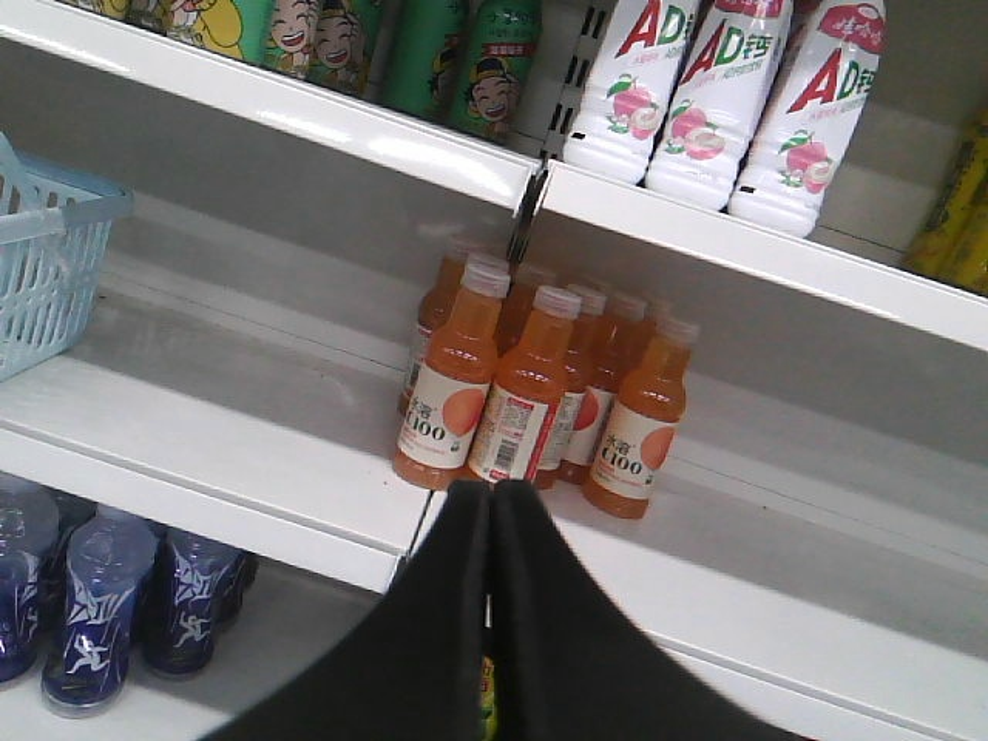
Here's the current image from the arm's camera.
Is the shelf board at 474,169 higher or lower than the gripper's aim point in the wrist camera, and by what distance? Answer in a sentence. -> Shift 0.3cm up to line up.
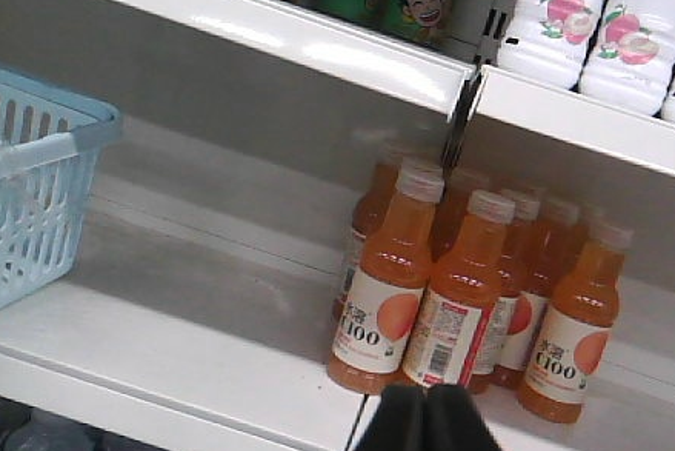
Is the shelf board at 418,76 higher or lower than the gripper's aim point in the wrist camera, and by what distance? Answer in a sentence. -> Shift 0.3cm up to line up.
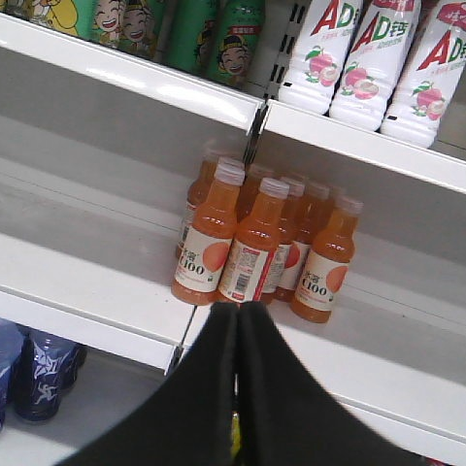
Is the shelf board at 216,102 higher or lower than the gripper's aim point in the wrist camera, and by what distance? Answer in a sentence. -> Shift 0.6cm up to line up.
